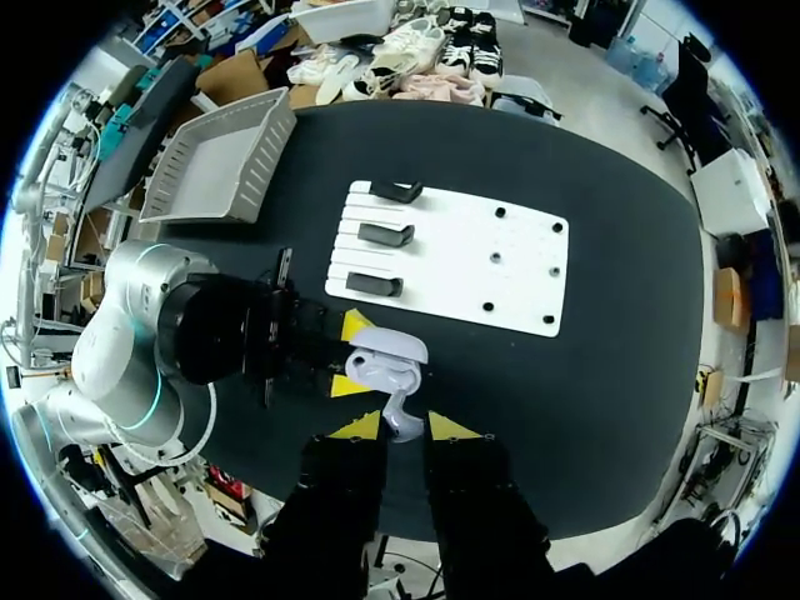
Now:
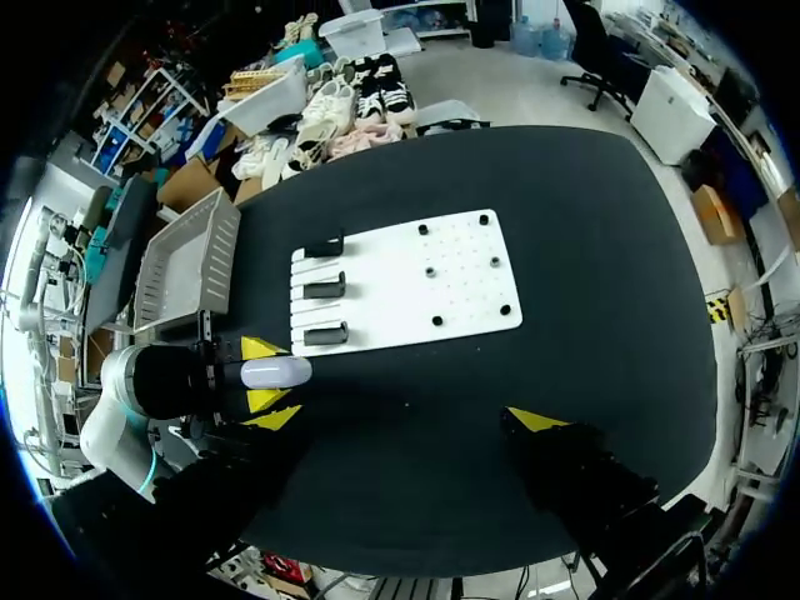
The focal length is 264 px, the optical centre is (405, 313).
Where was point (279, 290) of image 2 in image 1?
[325, 217]
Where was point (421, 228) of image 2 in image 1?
[499, 210]
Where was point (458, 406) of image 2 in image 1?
[476, 390]
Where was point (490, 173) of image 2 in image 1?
[574, 183]
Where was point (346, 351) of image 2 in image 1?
[388, 305]
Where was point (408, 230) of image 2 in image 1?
[485, 207]
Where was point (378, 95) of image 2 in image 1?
[469, 49]
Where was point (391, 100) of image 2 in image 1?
[482, 60]
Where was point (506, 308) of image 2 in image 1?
[550, 318]
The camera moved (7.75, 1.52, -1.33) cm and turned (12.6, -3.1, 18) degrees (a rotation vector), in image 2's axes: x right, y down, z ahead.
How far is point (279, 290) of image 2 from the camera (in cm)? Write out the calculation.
Match in image 1: (325, 217)
Lens distortion: too large to triangulate
Estimated depth ≈ 37.2 cm
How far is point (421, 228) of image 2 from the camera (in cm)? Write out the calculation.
Match in image 1: (499, 210)
Lens distortion: too large to triangulate
Estimated depth ≈ 32.5 cm
